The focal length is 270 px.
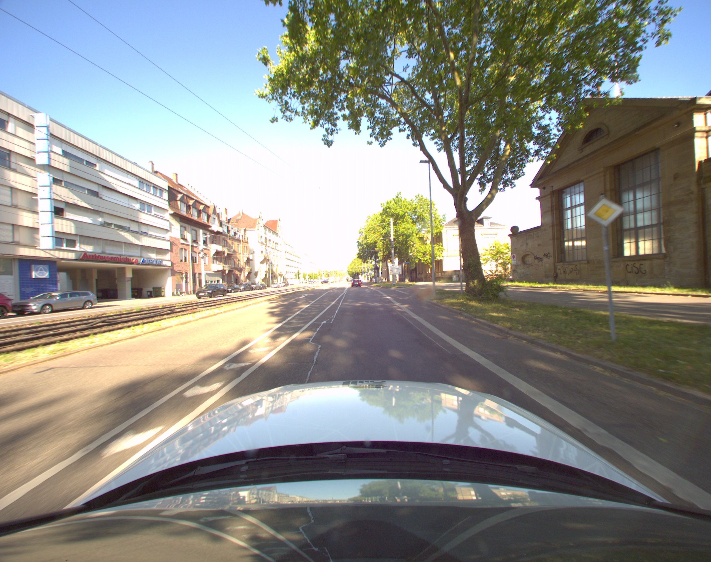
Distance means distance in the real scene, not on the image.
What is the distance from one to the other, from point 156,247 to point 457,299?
38.4 metres

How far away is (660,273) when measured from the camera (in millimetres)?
13118

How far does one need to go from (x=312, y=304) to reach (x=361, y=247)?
47816 millimetres

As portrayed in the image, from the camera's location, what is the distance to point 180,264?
39719 millimetres

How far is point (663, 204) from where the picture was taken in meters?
12.8

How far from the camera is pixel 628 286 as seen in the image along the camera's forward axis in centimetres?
1371

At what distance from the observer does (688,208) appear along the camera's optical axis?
38.9 feet

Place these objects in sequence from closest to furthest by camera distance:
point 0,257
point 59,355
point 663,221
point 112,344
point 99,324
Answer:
point 59,355
point 112,344
point 99,324
point 663,221
point 0,257

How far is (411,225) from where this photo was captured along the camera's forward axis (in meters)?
41.2

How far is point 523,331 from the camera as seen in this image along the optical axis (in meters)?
7.13

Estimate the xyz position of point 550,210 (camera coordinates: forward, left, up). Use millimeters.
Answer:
(19886, -14242, 5089)

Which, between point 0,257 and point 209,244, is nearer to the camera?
point 0,257

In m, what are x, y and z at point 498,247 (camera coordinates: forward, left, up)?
(40.52, -20.97, 4.78)

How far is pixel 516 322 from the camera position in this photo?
797 centimetres

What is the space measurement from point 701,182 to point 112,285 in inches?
2167

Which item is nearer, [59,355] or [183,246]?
[59,355]

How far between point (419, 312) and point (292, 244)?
105 feet

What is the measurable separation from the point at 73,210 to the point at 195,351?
101ft

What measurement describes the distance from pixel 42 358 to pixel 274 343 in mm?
4342

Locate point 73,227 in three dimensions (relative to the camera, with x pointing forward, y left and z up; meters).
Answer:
(24.42, 26.30, 4.68)

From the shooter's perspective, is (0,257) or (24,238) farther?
(24,238)

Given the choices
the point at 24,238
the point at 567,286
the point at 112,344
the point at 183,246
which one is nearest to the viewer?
the point at 112,344

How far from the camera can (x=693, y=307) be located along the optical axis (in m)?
7.60
